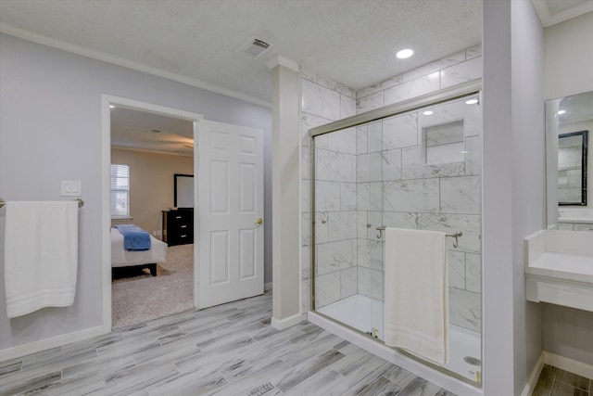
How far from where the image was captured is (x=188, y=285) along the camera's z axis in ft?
12.7

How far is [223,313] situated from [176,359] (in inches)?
32.7

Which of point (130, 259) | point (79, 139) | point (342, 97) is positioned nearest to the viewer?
point (79, 139)

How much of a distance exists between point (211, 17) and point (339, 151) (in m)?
1.59

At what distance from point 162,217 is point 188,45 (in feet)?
19.7

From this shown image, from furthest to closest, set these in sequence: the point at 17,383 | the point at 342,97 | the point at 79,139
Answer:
the point at 342,97 > the point at 79,139 > the point at 17,383

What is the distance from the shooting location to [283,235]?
2611 mm

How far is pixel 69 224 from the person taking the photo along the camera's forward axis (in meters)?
2.26

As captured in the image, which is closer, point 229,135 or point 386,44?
point 386,44

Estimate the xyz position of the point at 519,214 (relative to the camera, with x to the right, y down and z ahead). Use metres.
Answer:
(1.17, 0.09, 1.44)

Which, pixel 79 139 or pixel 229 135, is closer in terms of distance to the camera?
pixel 79 139

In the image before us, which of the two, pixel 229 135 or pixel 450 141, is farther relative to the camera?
pixel 229 135

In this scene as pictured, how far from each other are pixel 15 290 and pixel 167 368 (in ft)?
4.23

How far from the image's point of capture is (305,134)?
2.77 meters

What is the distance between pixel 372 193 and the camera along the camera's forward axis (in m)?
2.45

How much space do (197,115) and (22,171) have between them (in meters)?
1.57

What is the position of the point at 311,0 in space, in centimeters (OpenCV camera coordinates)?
(10, -134, 184)

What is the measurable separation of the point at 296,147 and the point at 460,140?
1.43 m

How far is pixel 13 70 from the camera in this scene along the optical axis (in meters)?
2.11

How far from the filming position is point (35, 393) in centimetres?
172

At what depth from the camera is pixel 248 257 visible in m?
3.38

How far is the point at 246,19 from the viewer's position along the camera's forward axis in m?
2.03

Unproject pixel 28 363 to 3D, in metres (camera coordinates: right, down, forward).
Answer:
(-2.01, 1.23, 2.04)
